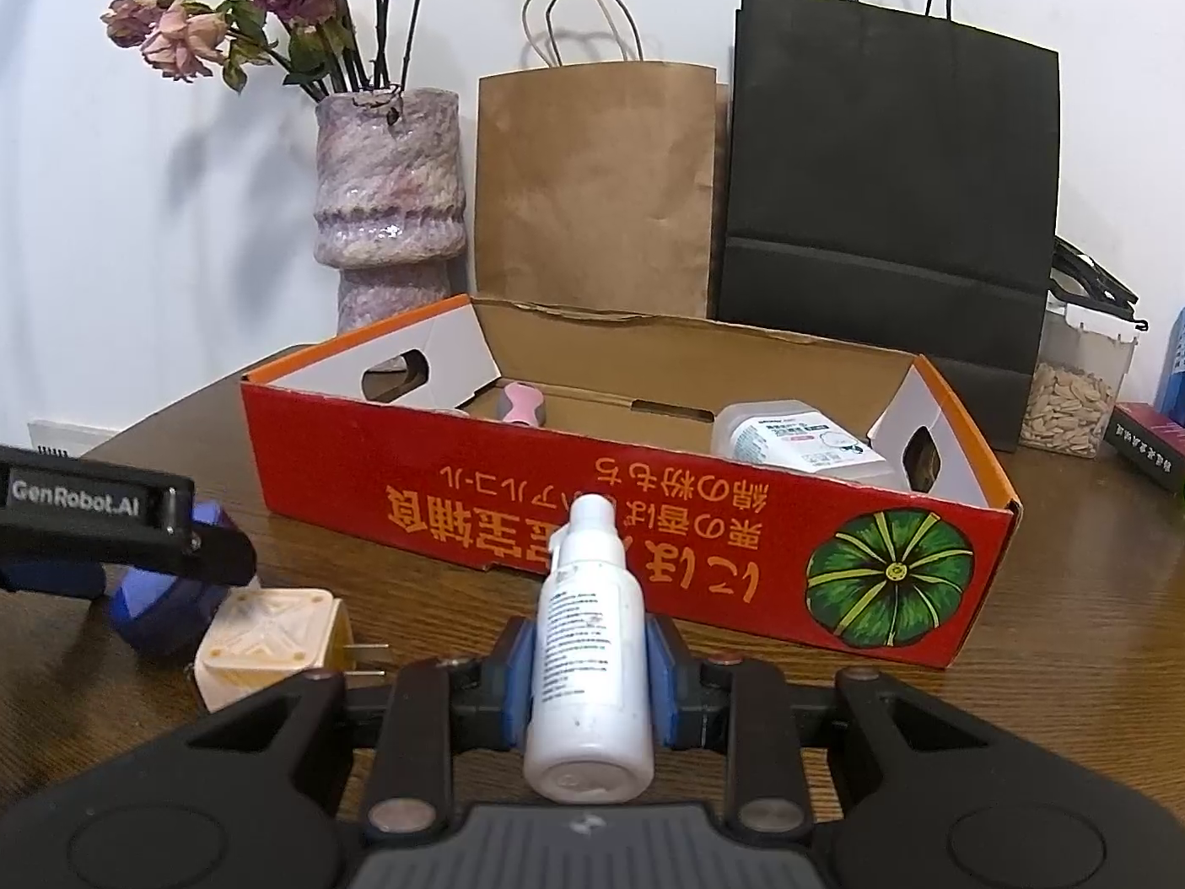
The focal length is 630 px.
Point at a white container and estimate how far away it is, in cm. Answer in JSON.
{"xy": [589, 732], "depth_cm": 10.6}
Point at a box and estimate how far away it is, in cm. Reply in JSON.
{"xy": [778, 553], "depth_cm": 20.2}
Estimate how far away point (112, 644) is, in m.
0.189
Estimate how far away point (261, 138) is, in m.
0.533
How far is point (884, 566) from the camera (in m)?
0.190
